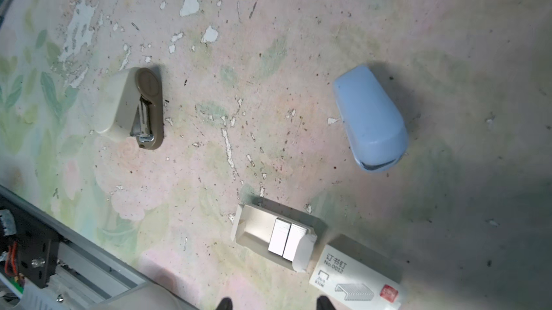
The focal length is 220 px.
Operator: If we cropped this photo down to only its left half, would the blue stapler at (370, 119) still be in it?
[1] yes
[2] no
Robot: [2] no
Operator: Suppose the beige stapler at (132, 108) is to be moved into the blue stapler at (370, 119)'s column of the photo. Is the needed shift toward the right?
[1] no
[2] yes
Robot: [2] yes
